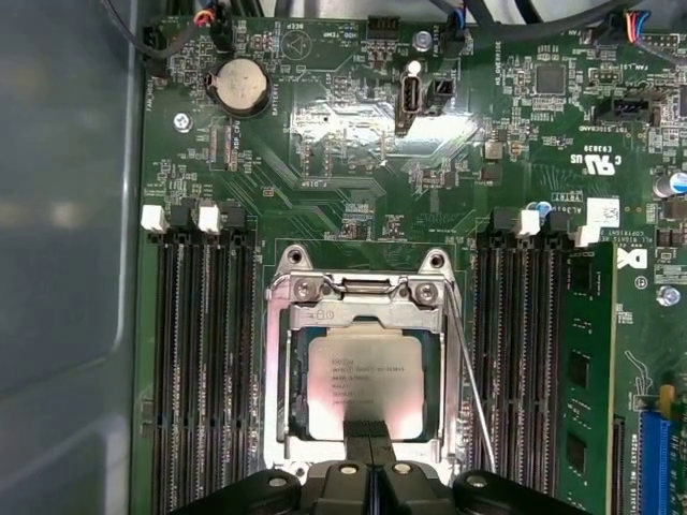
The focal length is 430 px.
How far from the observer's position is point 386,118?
169 mm

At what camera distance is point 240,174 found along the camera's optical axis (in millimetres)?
169

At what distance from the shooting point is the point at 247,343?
166 millimetres

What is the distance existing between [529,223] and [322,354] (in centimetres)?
8.9

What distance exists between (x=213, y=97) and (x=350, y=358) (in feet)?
0.377

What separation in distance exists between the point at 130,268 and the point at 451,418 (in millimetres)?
138

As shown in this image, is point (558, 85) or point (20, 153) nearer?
point (20, 153)

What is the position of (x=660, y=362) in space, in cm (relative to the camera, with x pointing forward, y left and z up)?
(16.7, -12.7, -4.0)

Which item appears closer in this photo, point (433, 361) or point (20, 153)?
point (20, 153)

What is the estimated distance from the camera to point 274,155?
16.9 centimetres

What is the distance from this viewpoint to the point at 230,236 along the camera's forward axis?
15.9 cm

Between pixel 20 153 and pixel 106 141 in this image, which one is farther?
pixel 106 141

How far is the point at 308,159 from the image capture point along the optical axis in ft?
0.553

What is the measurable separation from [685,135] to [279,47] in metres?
0.166

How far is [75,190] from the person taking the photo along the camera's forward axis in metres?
0.134

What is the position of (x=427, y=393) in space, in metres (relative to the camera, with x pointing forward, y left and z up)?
(0.164, -0.033, -0.051)

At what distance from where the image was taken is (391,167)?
0.553 ft

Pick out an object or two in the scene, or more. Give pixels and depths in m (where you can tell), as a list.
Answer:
- thin wire lever (471, 376)
- green memory stick (587, 365): 0.145 m
- cpu (363, 371): 0.159 m
- green motherboard (323, 161): 0.169 m
